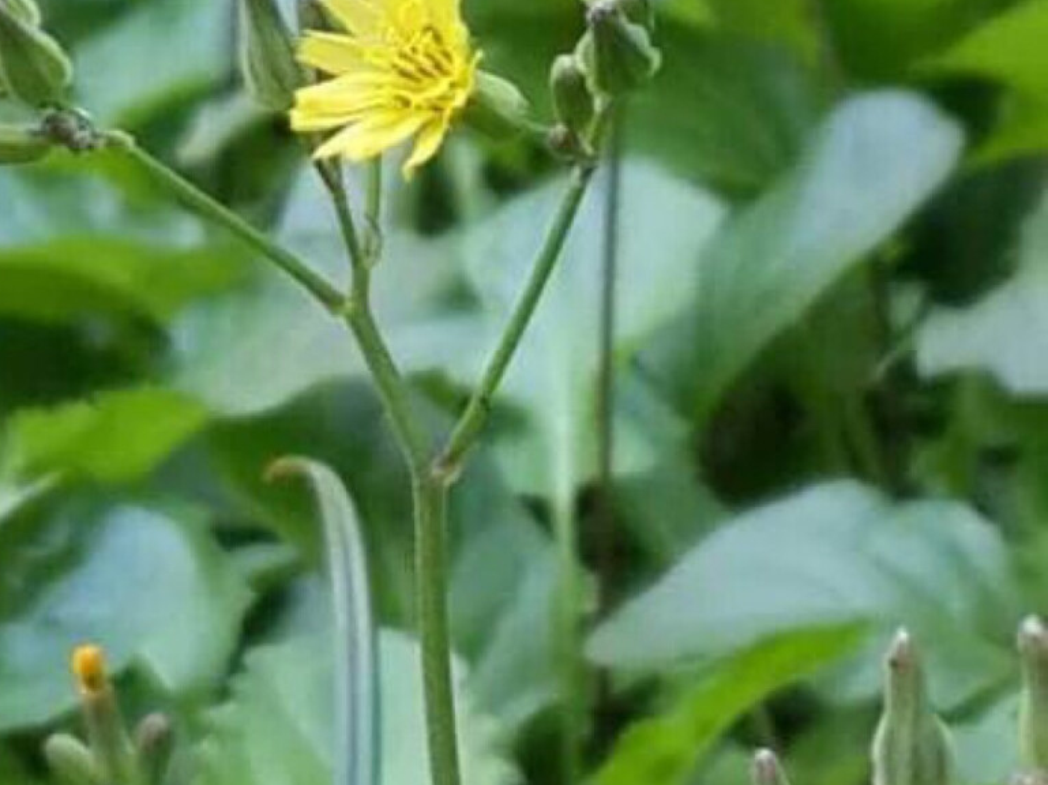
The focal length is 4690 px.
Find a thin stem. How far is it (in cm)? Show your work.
Pixel: (224, 217)
Endpoints: (98, 128), (345, 307)
Apparent span = sqrt((345 - 98)^2 + (307 - 128)^2) = 305 px
True span: about 1.4 cm
Distance from the camera = focal length * true span / apparent span = 4690 * 1.4 / 305 = 21.5 cm
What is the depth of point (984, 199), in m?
0.346
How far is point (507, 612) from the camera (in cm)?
31.3
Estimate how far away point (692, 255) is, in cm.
32.5
